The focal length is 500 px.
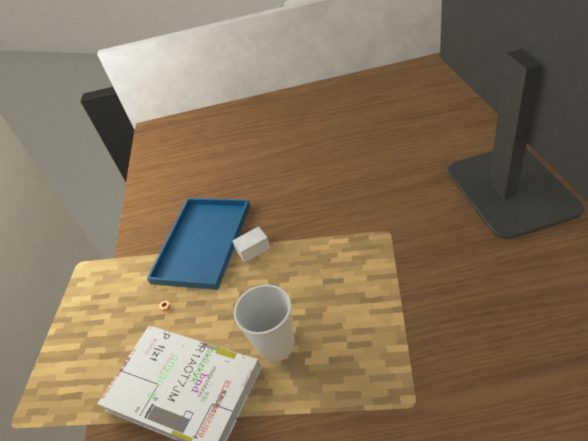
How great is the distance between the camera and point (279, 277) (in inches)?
35.55

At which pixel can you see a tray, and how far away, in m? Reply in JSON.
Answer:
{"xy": [200, 243], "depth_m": 0.993}

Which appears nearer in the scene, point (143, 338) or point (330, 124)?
point (143, 338)

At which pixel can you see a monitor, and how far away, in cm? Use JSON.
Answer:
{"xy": [528, 106], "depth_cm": 78.1}

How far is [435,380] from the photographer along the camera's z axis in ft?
2.370

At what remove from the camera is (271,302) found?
2.569ft

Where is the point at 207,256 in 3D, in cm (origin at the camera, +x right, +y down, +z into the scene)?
(-16.8, 7.0, 96.6)

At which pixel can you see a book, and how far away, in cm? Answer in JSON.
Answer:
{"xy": [182, 387], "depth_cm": 75.5}

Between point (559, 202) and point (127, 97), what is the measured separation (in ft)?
3.416

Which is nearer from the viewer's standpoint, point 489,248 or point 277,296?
point 277,296

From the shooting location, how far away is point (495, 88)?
34.78 inches

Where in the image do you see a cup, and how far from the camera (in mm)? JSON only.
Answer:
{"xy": [264, 316], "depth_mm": 803}

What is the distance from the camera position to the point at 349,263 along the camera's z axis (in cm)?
89.7

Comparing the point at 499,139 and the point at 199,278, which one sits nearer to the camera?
the point at 499,139

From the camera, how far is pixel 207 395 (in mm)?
739

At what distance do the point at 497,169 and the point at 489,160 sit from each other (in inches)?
3.78

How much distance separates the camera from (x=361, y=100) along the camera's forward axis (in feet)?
4.086

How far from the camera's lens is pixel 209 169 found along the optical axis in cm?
116.0

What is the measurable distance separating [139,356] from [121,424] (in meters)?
0.103

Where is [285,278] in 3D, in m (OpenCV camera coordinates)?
(-0.016, 0.105, 0.898)

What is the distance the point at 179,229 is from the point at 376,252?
1.340 feet
